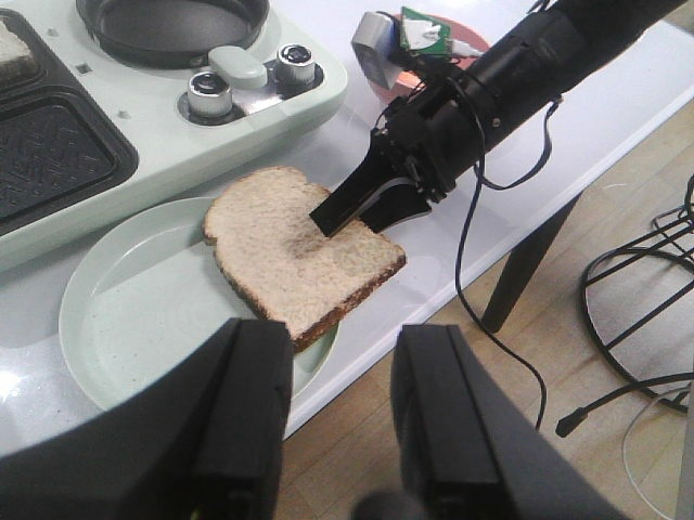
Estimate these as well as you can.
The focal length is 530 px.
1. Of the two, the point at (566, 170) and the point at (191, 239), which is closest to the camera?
the point at (191, 239)
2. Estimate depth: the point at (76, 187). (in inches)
about 14.1 inches
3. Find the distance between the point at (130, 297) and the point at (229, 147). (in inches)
about 5.2 inches
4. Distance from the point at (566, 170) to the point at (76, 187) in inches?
about 16.9 inches
